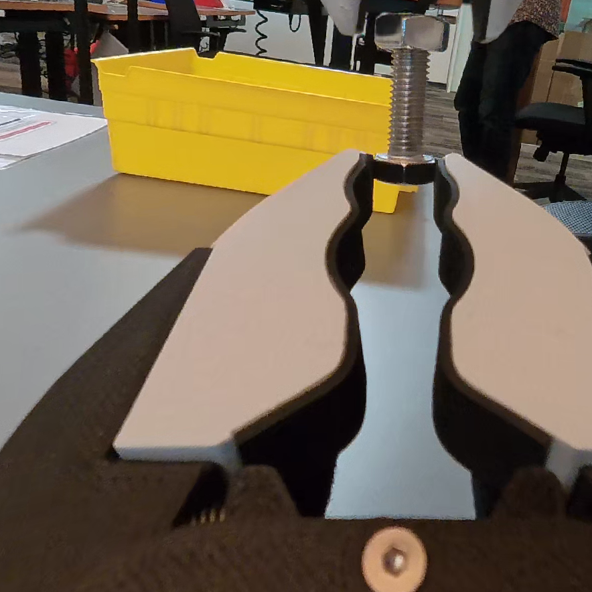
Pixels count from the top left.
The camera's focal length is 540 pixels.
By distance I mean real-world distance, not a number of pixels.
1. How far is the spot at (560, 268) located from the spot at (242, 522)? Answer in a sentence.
The 3D distance between the spot at (560, 268) and the spot at (242, 522) comes to 5.9 centimeters.
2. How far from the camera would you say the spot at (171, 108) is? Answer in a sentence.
The spot at (171, 108) sits 47.8 centimeters from the camera.
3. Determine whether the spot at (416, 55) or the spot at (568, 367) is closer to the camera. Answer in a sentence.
In the comparison between the spot at (416, 55) and the spot at (568, 367), the closer to the camera is the spot at (568, 367).
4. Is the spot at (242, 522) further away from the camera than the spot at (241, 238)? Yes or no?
no
